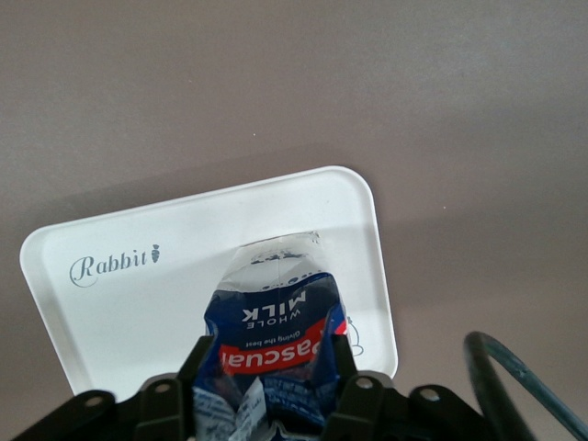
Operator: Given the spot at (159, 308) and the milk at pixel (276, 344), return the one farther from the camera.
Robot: spot at (159, 308)
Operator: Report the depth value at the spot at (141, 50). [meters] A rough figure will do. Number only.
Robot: 0.28
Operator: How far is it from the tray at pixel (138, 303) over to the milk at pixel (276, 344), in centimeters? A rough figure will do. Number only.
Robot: 23
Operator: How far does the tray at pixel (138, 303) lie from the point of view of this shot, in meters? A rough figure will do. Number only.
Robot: 0.32
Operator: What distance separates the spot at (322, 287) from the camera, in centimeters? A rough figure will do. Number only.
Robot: 17
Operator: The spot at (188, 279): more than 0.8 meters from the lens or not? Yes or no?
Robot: no
